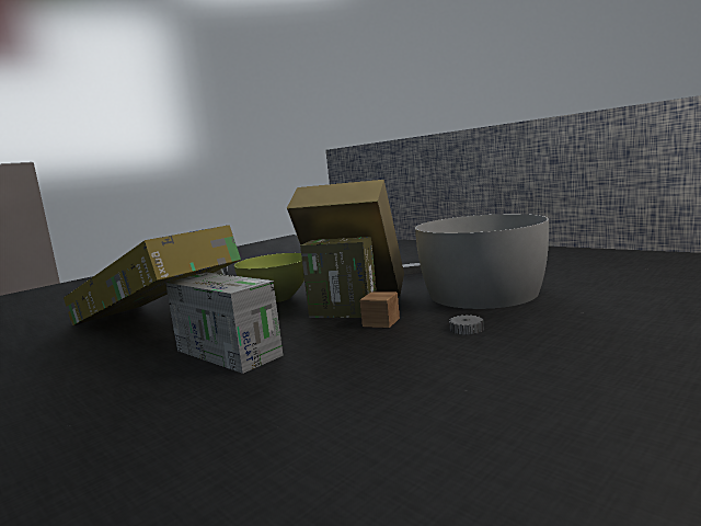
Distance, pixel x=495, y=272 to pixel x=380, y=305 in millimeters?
Around 113 mm.
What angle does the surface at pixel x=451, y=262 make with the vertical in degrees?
Around 5 degrees.
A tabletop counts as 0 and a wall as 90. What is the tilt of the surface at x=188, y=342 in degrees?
Around 90 degrees.
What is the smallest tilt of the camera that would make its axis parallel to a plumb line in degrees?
Around 79 degrees.
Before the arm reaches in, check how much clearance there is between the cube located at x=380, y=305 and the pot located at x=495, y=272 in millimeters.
Around 51 mm.
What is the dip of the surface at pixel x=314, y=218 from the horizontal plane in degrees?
Around 61 degrees.
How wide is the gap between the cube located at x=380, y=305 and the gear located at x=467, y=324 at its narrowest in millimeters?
Around 54 mm.
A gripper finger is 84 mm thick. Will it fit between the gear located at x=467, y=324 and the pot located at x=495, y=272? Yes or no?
No.
